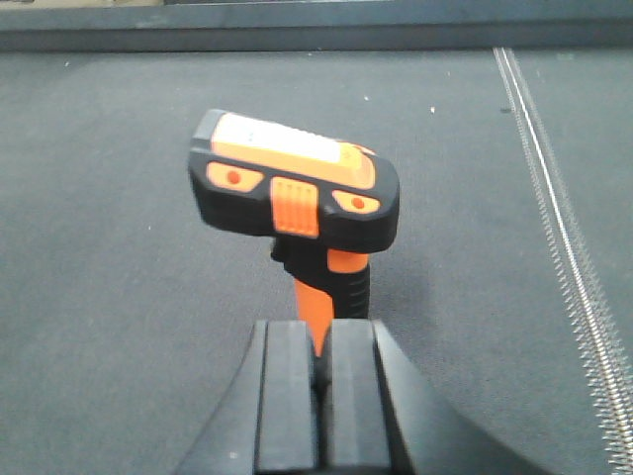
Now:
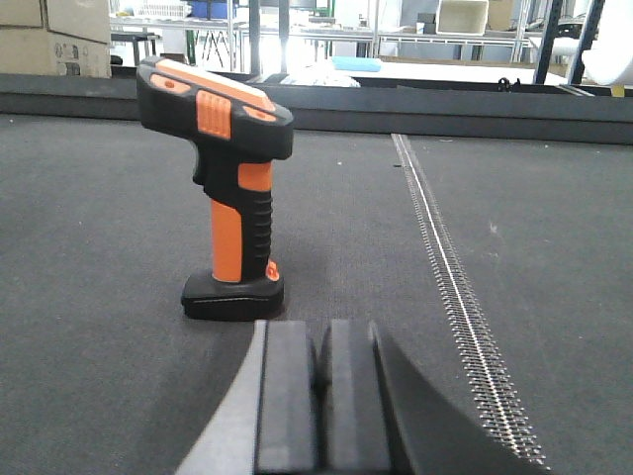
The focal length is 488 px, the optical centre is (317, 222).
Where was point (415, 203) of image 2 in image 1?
[534, 179]
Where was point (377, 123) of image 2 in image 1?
[475, 37]
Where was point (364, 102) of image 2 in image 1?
[458, 9]
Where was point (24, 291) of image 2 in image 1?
[100, 342]
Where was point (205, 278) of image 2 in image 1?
hidden
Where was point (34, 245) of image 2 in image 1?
[105, 267]
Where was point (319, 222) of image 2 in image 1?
[415, 216]
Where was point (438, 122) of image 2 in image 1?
[555, 32]
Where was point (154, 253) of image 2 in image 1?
[231, 277]
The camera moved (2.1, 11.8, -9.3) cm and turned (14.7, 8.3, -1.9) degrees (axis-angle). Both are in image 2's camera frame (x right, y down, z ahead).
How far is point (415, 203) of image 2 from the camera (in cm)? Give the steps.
In image 1: (534, 179)
Lens distortion: small
Without the rotation = (534, 179) rotated by (-14.7, -8.3, 1.9) degrees = (455, 310)
Disparity in y = 310 - 203 = 107 px
Pixels from centre = 310 - 222 = 88 px
Depth = (focal length * move down - pixels from centre * move ahead) / disparity = (488 * 11.8 - 88 * (-9.3)) / 107 = (5758.4 - (-818.4)) / 107 = 6576.8 / 107 = 61.5 cm
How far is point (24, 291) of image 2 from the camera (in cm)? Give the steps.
In image 1: (100, 342)
Lens distortion: small
Without the rotation = (100, 342) rotated by (-14.7, -8.3, 1.9) degrees = (-29, 495)
Disparity in y = 495 - 291 = 204 px
Pixels from centre = 495 - 222 = 273 px
Depth = (focal length * move down - pixels from centre * move ahead) / disparity = (488 * 11.8 - 273 * (-9.3)) / 204 = (5758.4 - (-2538.9)) / 204 = 8297.3 / 204 = 40.7 cm
